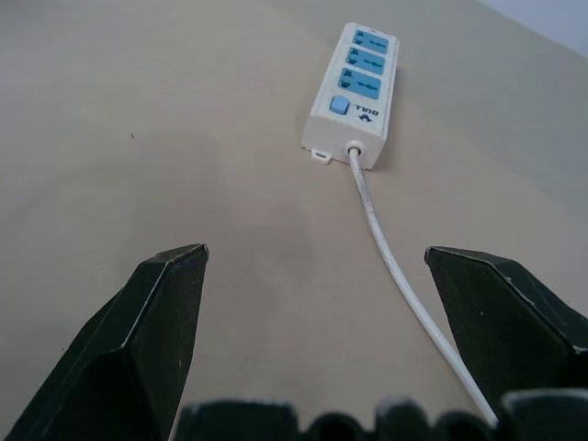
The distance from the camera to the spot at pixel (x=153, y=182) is 231 millimetres.
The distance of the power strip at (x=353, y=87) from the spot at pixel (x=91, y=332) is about 259 millimetres.
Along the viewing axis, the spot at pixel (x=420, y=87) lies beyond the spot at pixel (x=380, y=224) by 112 millimetres.
